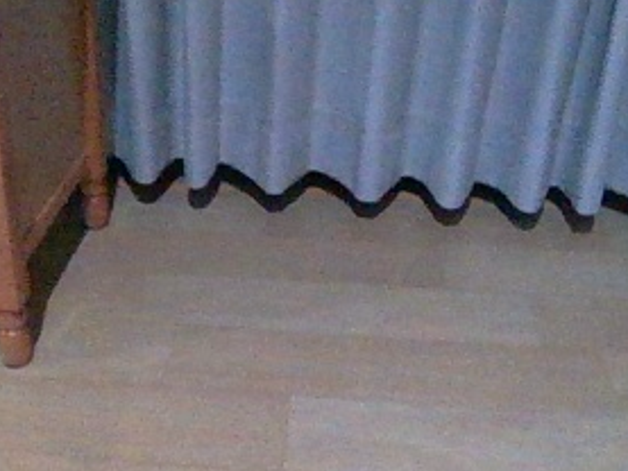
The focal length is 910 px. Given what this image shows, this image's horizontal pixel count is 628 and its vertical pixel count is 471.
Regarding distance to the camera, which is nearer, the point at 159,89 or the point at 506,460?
the point at 506,460

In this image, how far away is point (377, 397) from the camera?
100.5 centimetres

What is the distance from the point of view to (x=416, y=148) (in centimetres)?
129.6

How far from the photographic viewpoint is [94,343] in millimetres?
1060

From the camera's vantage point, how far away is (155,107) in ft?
4.214

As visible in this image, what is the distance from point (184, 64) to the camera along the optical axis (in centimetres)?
125.3

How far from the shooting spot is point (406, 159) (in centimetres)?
130.6

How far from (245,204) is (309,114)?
0.199 meters

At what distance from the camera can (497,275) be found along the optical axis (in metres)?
1.253

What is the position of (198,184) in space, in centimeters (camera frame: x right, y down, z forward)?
(-17.3, -7.5, 134.4)

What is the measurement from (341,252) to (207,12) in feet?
1.232

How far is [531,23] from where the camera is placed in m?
1.196

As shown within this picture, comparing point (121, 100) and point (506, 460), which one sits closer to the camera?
point (506, 460)

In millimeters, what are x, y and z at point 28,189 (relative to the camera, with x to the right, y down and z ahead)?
(-305, -50, 946)

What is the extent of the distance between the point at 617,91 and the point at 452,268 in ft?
1.009

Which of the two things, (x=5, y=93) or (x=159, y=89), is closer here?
(x=5, y=93)

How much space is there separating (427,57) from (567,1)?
18.5 centimetres

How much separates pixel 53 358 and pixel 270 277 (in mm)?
324

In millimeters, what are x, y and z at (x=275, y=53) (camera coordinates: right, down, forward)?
(-54, -243, 1232)

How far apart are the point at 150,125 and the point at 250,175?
6.38 inches

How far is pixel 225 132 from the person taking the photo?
1.301 meters
